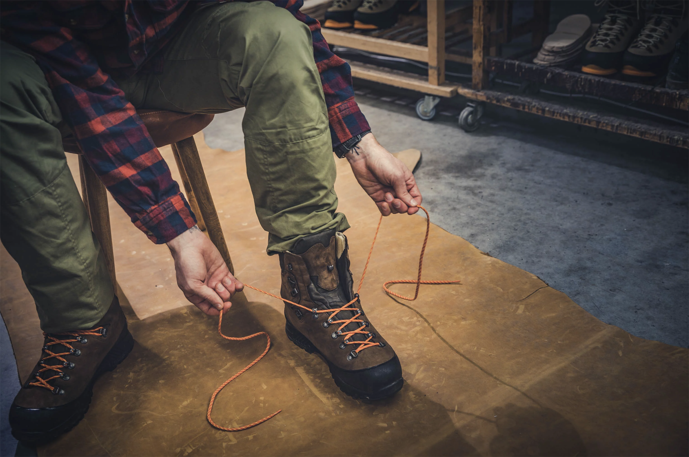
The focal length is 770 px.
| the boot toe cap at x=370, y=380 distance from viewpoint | 1.23 meters |
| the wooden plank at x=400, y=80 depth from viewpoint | 2.37 meters |
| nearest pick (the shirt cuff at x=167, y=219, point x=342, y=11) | the shirt cuff at x=167, y=219 |
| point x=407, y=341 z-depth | 1.37 meters |
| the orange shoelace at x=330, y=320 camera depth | 1.29 meters |
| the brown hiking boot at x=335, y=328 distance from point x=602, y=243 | 0.65 meters |
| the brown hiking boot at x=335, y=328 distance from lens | 1.29 meters |
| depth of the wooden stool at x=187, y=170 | 1.45 meters |
